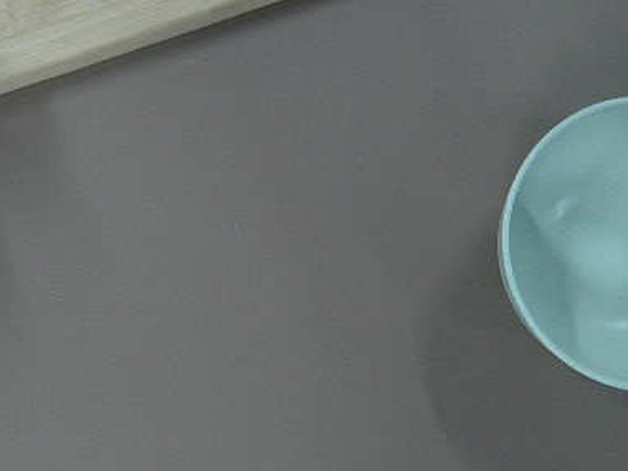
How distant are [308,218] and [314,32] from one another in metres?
0.101

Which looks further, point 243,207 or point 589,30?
point 589,30

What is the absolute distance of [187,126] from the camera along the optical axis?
0.408 metres

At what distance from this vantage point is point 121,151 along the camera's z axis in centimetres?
40.3

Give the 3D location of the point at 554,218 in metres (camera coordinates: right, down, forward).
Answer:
(0.127, -0.008, 0.417)

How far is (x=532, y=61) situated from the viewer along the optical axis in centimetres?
42.8

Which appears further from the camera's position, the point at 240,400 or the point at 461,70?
the point at 461,70

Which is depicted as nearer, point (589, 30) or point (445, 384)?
point (445, 384)

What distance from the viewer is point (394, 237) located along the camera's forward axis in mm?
410

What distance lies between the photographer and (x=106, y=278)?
0.395 metres

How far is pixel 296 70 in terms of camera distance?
41.6 cm

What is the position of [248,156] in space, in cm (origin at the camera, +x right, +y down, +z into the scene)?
(-3.5, -4.2, 40.8)

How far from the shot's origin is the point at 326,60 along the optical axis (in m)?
0.418

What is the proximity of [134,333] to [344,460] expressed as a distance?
0.127 m

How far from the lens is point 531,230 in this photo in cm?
41.1

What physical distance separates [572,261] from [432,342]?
3.39 inches

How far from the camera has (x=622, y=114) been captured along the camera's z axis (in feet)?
1.246

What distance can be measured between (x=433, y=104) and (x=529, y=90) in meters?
0.053

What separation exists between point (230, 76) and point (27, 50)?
10.5 cm

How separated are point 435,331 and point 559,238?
0.082 meters

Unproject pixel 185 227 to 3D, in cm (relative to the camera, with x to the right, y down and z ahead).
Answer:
(-6.7, -0.4, 40.1)
